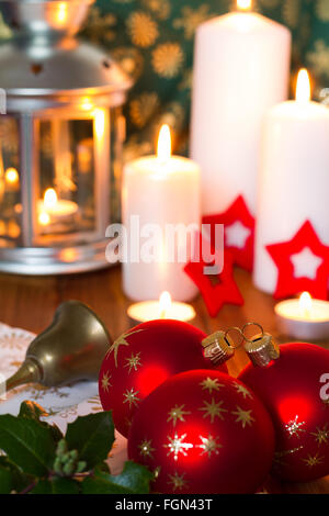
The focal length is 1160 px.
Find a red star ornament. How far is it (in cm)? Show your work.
Position in the image: (215, 282)
Opposite edges: (201, 238), (225, 303)
Span in pixels = √((225 - 201)² + (303 - 238)²) = 69 px
Physical span ≈ 4.3 cm
Depth = focal length · physical span / span in pixels = 1160 · 4.3 / 69 = 72.3 cm
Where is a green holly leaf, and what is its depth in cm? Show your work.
Position in the image: (120, 482)
Opposite edges: (82, 486), (152, 477)
Span in pixels = √((152 - 82)² + (486 - 477)²) = 71 px
Physical span ≈ 3.0 cm
Depth = focal length · physical span / span in pixels = 1160 · 3.0 / 71 = 49.0 cm
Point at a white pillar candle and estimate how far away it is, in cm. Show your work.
Position in the image: (161, 210)
Opposite edges: (152, 298), (166, 129)
Span in pixels = √((166 - 152)² + (298 - 129)²) = 170 px
Physical span ≈ 10.5 cm
Depth = focal length · physical span / span in pixels = 1160 · 10.5 / 170 = 71.6 cm
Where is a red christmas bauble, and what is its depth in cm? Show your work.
Position in the image: (203, 435)
Opposite edges: (133, 423), (273, 448)
Span in pixels = √((273 - 133)² + (448 - 423)²) = 142 px
Physical span ≈ 6.1 cm
Depth = focal length · physical span / span in pixels = 1160 · 6.1 / 142 = 49.8 cm
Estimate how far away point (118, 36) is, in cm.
85.1
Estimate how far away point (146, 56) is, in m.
0.86
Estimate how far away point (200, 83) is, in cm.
79.1
